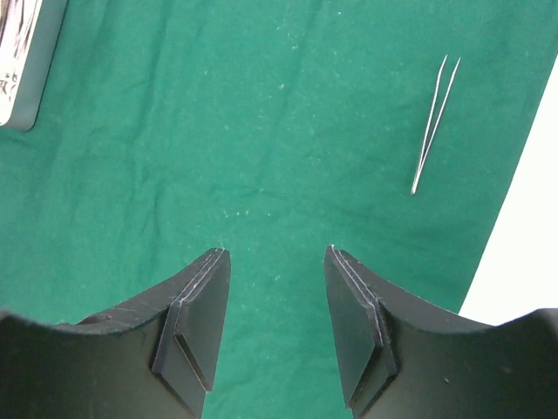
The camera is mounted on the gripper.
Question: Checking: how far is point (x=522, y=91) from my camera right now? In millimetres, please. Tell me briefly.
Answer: Depth: 282 millimeters.

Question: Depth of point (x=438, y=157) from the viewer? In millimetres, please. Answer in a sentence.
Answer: Its depth is about 295 millimeters.

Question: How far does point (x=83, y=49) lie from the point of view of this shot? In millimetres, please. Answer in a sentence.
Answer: It's about 358 millimeters away.

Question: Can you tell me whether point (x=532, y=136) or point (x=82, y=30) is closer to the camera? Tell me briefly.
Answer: Should be point (x=532, y=136).

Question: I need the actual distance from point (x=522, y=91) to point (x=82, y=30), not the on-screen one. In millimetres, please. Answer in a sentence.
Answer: It comes to 426 millimeters.

